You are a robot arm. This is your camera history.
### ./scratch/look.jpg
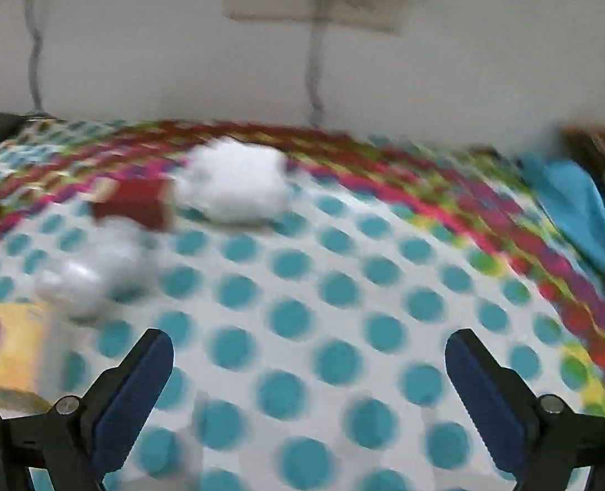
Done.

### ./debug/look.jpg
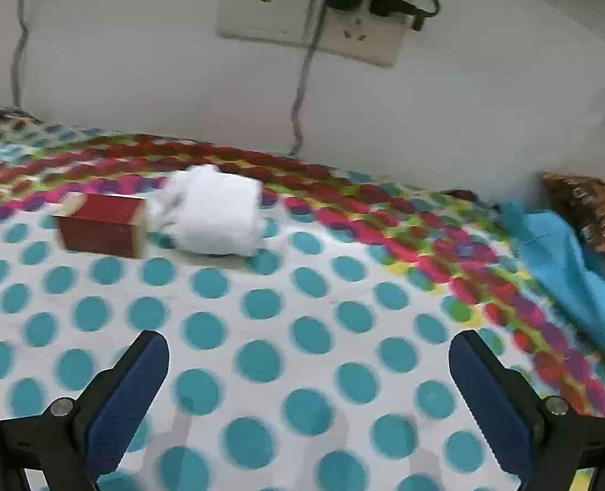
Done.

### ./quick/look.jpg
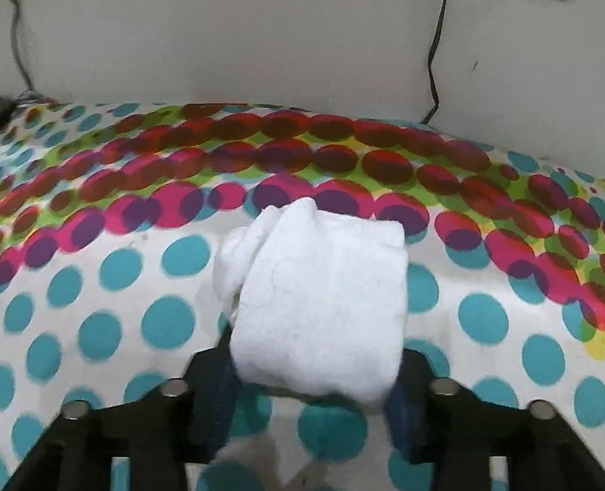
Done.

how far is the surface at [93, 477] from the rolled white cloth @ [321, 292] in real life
about 3.0 inches
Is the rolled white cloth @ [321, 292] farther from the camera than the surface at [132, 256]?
no
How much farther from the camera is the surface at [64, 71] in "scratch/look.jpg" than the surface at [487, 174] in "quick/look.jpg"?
5.5 inches
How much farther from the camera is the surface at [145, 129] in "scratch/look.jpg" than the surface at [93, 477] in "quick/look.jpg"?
11.4 inches
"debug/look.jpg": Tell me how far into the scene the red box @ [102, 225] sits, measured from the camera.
about 7.2 inches
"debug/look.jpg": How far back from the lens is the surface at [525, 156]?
about 12.5 inches
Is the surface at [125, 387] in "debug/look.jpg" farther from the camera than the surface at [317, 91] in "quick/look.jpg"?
no
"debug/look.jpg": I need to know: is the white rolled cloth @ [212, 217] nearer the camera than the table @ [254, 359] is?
no
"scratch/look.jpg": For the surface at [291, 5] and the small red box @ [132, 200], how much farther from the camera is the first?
about 2.4 inches
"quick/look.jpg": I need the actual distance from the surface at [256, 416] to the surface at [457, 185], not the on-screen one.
about 6.2 inches
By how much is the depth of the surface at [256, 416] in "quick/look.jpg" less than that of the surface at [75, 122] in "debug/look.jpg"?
9.0 inches
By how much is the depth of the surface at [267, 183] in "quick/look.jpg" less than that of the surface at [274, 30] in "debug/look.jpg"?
3.5 inches
